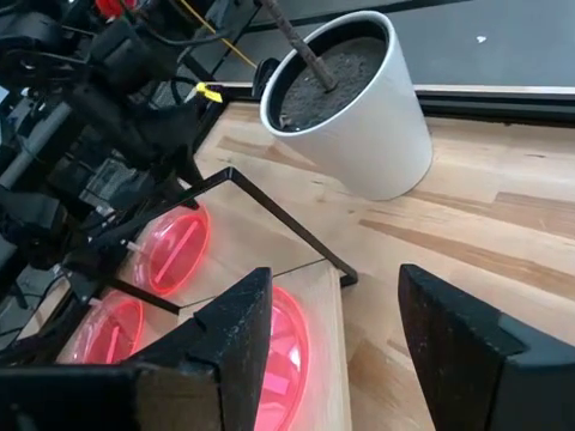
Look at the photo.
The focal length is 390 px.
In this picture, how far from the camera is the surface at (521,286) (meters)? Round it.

Approx. 0.28 meters.

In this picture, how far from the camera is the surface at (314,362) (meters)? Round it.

Approx. 0.30 meters.

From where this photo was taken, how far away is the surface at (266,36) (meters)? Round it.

Approx. 3.11 meters.

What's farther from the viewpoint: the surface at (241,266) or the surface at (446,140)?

The surface at (241,266).

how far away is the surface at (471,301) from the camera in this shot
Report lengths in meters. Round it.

Approx. 0.08 meters.

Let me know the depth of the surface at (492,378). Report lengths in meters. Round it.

Approx. 0.06 meters.

